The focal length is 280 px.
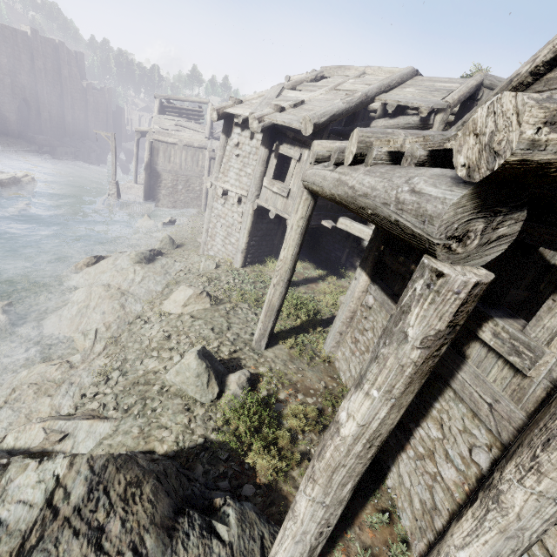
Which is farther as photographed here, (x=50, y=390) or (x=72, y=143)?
(x=72, y=143)

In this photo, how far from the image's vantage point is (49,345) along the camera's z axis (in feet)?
25.7

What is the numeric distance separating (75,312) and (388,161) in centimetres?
984

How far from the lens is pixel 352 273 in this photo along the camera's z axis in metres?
13.9

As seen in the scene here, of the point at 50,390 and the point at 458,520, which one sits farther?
the point at 50,390

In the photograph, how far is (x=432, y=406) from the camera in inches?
164

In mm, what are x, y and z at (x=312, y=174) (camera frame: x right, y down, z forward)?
(595, -1802, 4824)

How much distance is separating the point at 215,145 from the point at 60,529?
2495 cm

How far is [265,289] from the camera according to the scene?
10.8m

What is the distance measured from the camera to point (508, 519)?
2.70 meters

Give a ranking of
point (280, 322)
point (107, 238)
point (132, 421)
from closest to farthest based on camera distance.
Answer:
point (132, 421) < point (280, 322) < point (107, 238)

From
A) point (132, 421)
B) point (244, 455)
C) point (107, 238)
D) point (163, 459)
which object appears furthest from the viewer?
point (107, 238)

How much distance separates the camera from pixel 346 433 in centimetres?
222

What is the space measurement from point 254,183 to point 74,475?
9984 mm

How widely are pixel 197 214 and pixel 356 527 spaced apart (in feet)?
77.4

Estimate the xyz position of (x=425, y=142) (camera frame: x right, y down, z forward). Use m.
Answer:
(1.24, -1.15, 2.35)

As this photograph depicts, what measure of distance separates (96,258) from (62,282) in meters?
1.60

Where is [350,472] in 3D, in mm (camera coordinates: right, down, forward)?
(585, 1577, 2268)

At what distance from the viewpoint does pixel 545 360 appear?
2869 millimetres

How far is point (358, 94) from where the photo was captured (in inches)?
362

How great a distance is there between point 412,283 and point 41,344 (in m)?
9.87

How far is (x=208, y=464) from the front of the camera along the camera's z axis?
450 cm

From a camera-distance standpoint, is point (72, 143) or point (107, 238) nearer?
point (107, 238)
